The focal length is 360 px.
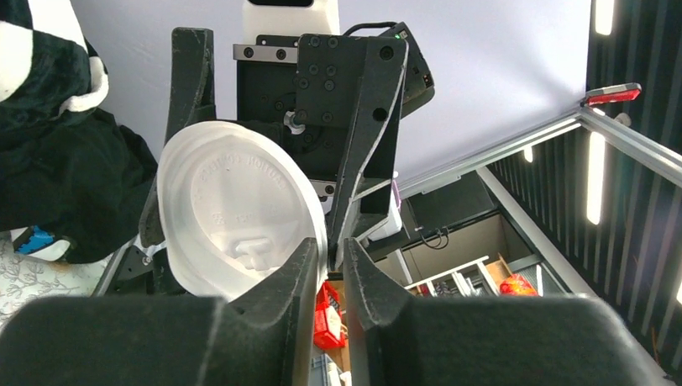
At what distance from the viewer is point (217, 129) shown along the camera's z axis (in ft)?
0.488

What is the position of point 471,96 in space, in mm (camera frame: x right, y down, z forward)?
(279, -206, 773)

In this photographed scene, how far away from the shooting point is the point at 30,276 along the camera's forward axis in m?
0.433

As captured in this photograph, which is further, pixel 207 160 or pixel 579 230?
pixel 579 230

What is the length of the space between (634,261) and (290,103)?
3.856m

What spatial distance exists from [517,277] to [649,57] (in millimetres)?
2514

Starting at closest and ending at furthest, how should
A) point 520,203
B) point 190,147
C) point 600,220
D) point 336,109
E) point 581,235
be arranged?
point 190,147 → point 336,109 → point 600,220 → point 581,235 → point 520,203

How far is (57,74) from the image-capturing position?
443 mm

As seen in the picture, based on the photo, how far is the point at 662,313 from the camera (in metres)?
2.995

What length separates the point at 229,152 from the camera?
15.0 cm

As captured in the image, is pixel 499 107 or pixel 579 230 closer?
pixel 499 107

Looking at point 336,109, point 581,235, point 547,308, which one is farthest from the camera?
point 581,235

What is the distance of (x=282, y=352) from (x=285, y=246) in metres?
0.107

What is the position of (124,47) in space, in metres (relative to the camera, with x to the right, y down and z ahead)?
(-0.382, -0.257, 0.628)

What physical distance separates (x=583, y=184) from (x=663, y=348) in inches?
60.75

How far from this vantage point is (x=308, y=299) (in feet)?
0.311

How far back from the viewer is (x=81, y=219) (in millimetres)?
473

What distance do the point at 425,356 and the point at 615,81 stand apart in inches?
120.59

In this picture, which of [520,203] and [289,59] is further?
[520,203]

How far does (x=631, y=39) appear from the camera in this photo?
217.0 centimetres

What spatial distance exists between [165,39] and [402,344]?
73.3 cm

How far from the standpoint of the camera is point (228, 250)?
0.541 feet

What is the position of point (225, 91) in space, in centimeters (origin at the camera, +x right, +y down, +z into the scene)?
(-22.6, -19.9, 70.4)
